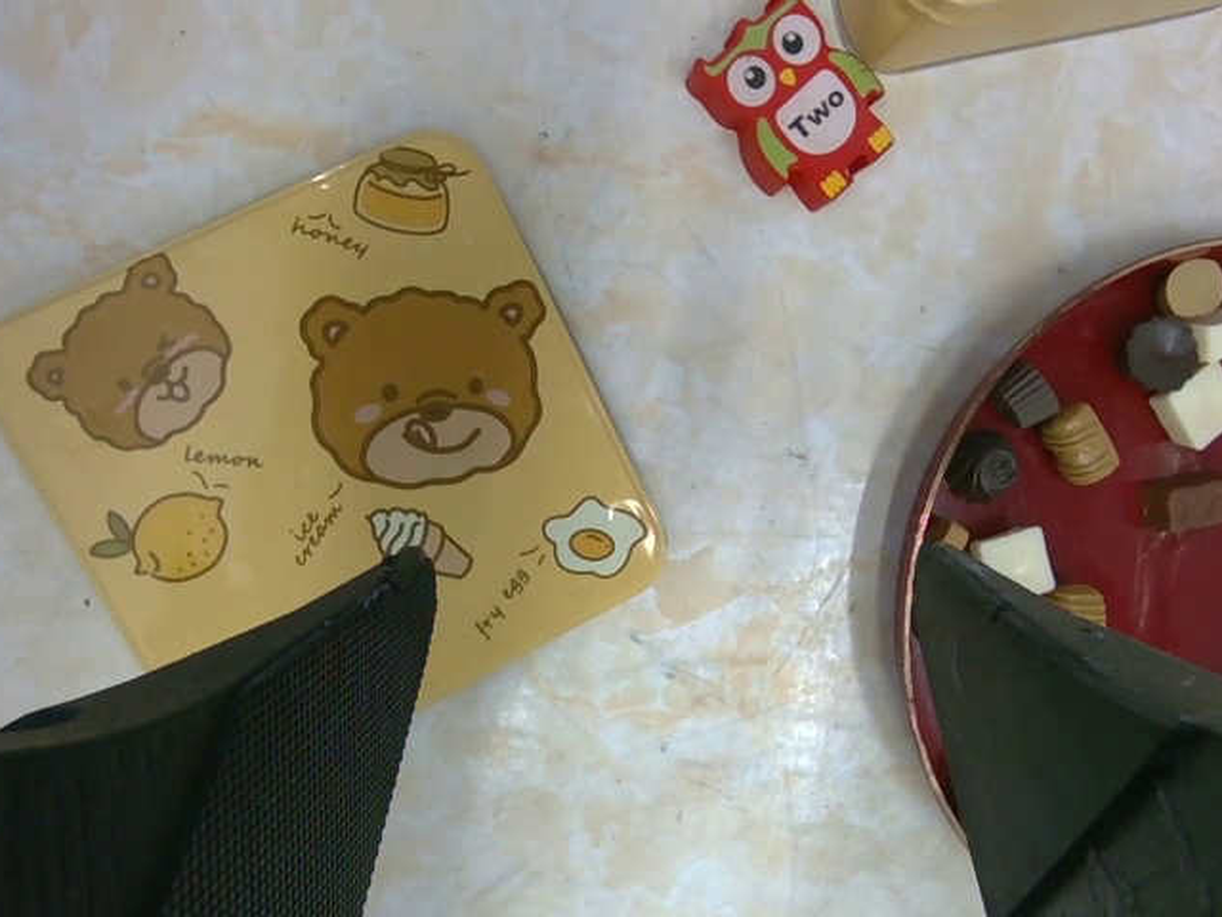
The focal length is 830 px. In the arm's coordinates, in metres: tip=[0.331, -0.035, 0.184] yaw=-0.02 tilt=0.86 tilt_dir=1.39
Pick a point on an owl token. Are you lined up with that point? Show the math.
Owl token: pixel (787, 90)
Where the gripper would land if lowered vertically: (598, 499)
Gap right in the image ≈ 0.066 m
Gap up in the image ≈ 0.148 m
Image right, in the arm's axes = (cos(yaw), sin(yaw)) = (cos(-0.02), sin(-0.02)) = (1.000, -0.020)
Image up, in the arm's axes = (-sin(yaw), cos(yaw)) = (0.020, 1.000)
Move = gap right * image right + gap up * image up = 0.066 * (1.000, -0.020) + 0.148 * (0.020, 1.000) = (0.069, 0.147) m
New position = tip + move = (0.331, -0.035) + (0.069, 0.147) = (0.400, 0.112) m
Distance to move = sqrt(0.069^2 + 0.147^2) = 0.162 m
Lined up (within 0.02 m)? 0.162 >= 0.02, so no
